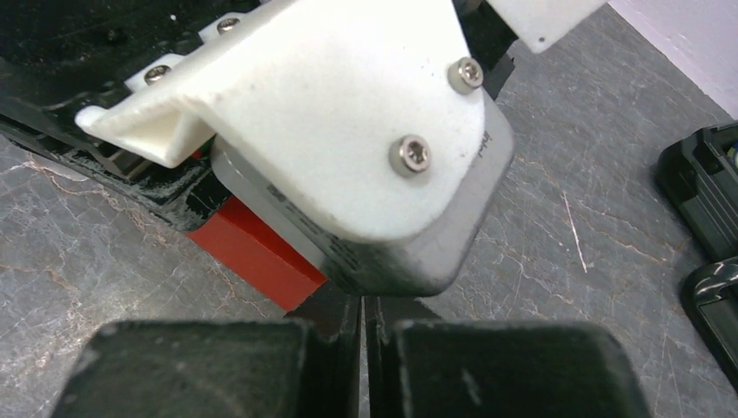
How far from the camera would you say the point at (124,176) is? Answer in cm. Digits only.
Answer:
7.7
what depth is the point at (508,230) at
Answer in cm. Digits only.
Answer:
28.2
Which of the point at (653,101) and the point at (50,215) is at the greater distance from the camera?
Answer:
point at (653,101)
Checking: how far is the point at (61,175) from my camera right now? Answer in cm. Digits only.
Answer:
21.3
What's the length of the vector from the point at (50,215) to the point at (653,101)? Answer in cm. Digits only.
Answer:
53.5
